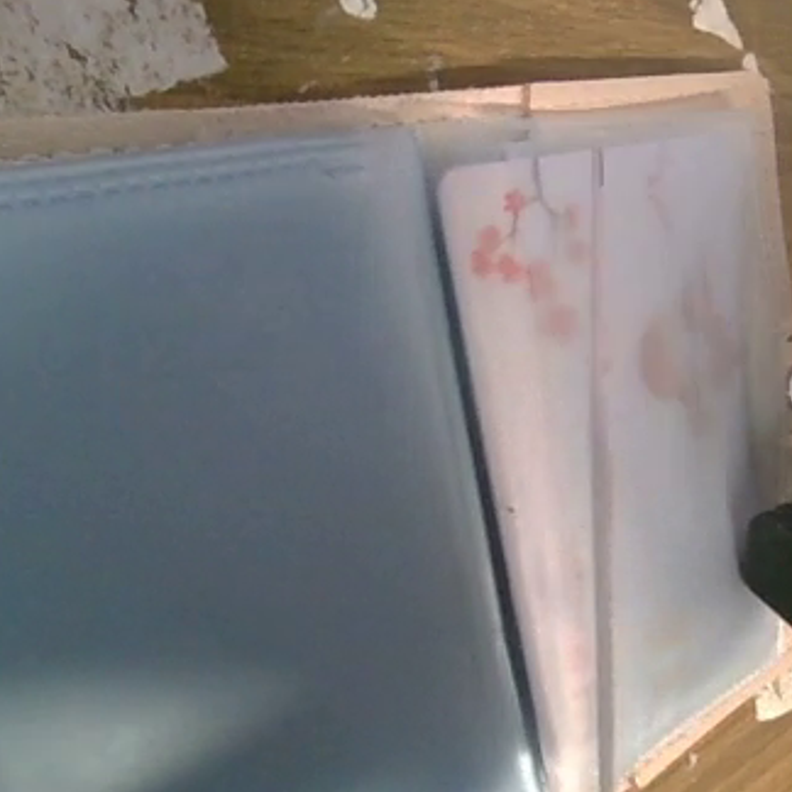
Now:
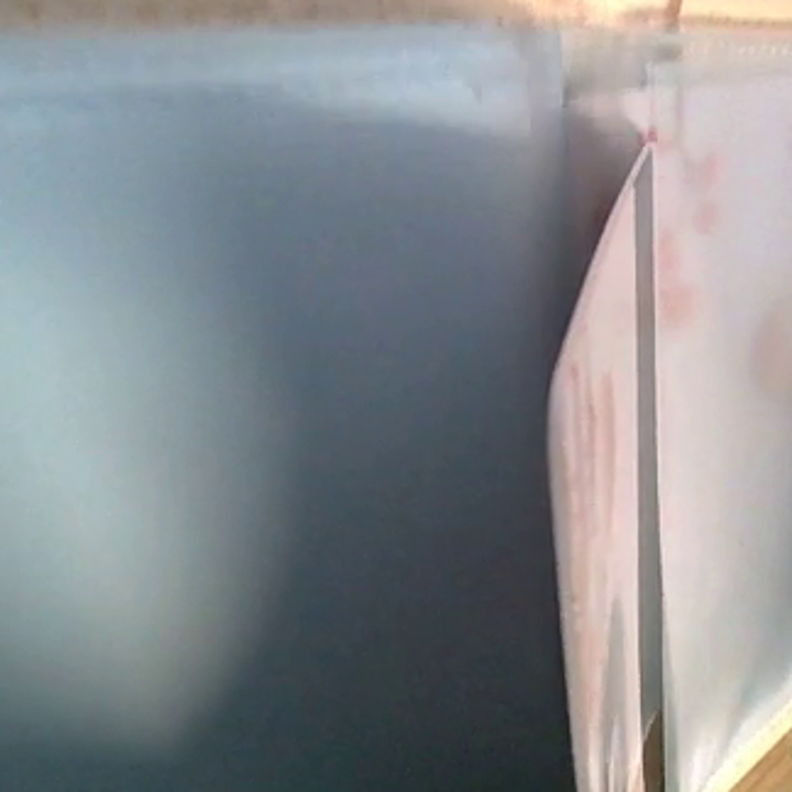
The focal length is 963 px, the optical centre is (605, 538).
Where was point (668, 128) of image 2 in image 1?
[529, 188]
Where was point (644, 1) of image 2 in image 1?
[498, 99]
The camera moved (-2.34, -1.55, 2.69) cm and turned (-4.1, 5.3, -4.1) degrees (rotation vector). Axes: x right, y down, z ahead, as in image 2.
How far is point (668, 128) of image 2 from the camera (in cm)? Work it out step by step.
Same point in image 1: (529, 188)
Lens distortion: small
Without the rotation = (529, 188) rotated by (4.1, -5.3, 4.1) degrees = (464, 95)
Shift in x = 464 - 668 = -204 px
Pixels from centre = 464 - 605 = -141 px
Depth = (focal length * move right - pixels from centre * move ahead) / shift = (963 * (-2.34) - (-141) * 2.69) / (-204) = (-2253.42 - (-379.29)) / (-204) = -1874.13 / (-204) = 9.2 cm
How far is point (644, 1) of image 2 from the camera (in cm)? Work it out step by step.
Same point in image 1: (498, 99)
Lens distortion: small
Without the rotation = (498, 99) rotated by (4.1, -5.3, 4.1) degrees = (437, -4)
Shift in x = 437 - 644 = -207 px
Pixels from centre = 437 - 605 = -168 px
Depth = (focal length * move right - pixels from centre * move ahead) / shift = (963 * (-2.34) - (-168) * 2.69) / (-207) = (-2253.42 - (-451.92)) / (-207) = -1801.5 / (-207) = 8.7 cm
